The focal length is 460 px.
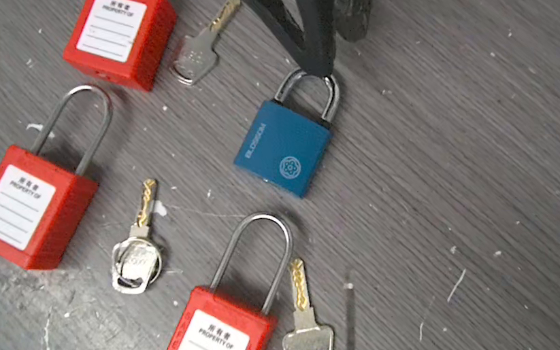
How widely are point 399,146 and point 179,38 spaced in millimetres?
131

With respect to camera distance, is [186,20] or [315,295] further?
[186,20]

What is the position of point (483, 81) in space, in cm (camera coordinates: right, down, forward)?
(10.6, -4.6, 22.5)

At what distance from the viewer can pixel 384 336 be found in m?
0.212

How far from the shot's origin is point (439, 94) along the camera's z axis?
8.98 inches

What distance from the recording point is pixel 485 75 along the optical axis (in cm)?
22.5

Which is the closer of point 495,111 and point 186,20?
point 495,111

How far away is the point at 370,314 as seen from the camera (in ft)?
0.705

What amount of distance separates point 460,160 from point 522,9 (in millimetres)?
86

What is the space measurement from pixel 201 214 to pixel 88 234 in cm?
5.8

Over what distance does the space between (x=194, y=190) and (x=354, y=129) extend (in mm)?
86

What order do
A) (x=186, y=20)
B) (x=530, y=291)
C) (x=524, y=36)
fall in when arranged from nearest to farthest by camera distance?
(x=530, y=291) < (x=524, y=36) < (x=186, y=20)

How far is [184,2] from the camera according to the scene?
265 millimetres

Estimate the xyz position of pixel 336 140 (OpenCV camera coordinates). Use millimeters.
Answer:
(30, -17, 234)

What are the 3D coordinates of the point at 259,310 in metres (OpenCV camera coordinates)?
(-0.008, 0.059, 0.216)

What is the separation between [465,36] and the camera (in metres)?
0.231

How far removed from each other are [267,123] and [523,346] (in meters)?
0.158

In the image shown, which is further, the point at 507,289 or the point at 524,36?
the point at 524,36

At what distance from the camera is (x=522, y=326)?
0.657 feet

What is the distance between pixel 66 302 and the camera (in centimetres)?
24.6

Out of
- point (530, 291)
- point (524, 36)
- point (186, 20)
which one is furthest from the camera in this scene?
point (186, 20)

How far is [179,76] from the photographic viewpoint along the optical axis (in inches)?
10.04

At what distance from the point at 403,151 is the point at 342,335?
89 mm
